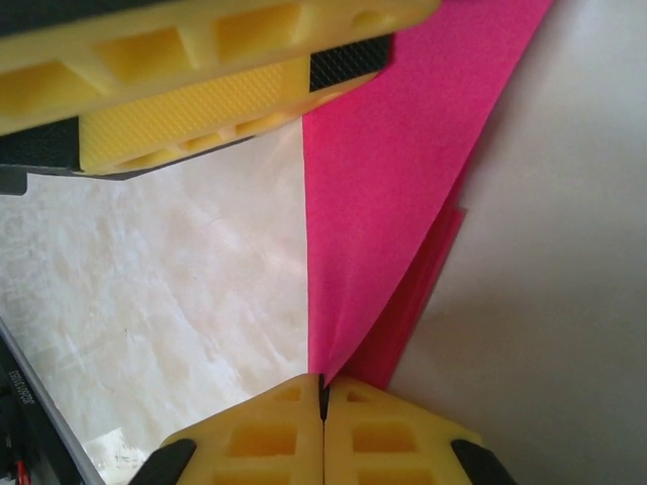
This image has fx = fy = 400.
the dark strip at (20, 389) offset left or right: left: 222 mm
camera range to the dark strip at (20, 389): 289 mm
